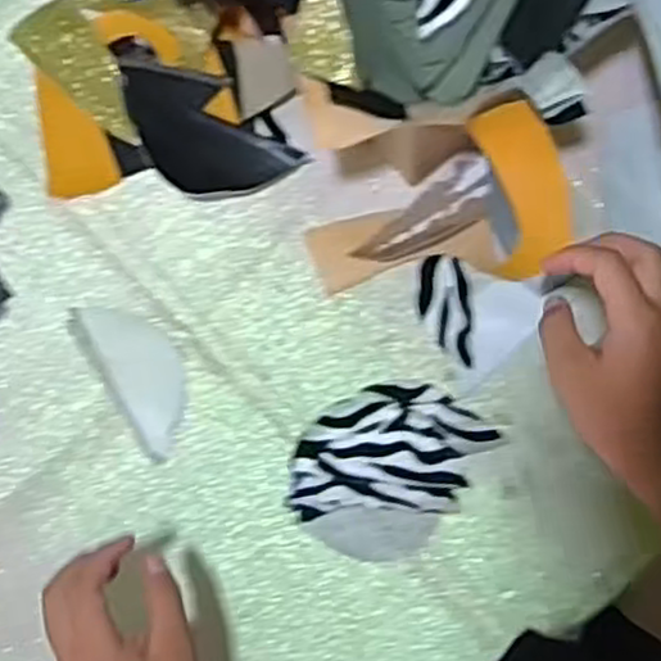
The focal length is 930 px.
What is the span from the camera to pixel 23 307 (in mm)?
659

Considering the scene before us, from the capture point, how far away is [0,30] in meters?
0.706

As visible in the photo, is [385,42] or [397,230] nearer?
[385,42]

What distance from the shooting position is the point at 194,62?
66.9cm

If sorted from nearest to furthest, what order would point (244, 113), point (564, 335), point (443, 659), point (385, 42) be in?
point (564, 335)
point (385, 42)
point (443, 659)
point (244, 113)

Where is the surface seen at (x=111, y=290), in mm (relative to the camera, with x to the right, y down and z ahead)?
(-153, -26, 658)

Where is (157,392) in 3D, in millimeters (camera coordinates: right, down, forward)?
(-119, 44, 644)

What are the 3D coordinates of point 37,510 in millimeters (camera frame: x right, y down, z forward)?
(-203, 125, 642)

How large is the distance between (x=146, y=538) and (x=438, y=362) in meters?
0.232

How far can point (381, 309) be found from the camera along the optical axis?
653 millimetres

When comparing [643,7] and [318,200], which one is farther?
[318,200]

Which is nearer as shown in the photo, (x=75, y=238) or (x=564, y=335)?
(x=564, y=335)

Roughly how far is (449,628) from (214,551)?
0.551 ft

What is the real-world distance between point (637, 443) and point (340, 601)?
0.247 meters

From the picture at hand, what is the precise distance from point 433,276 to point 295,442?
150 mm

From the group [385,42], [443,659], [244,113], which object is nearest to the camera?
[385,42]

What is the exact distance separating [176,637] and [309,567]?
13.7 cm

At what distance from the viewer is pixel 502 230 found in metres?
0.651

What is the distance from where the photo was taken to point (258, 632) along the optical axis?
0.613 meters

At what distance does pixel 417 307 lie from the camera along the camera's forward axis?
2.131ft

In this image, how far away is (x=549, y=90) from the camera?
534 millimetres

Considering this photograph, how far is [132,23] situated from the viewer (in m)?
0.683

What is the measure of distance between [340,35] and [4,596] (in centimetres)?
43.2
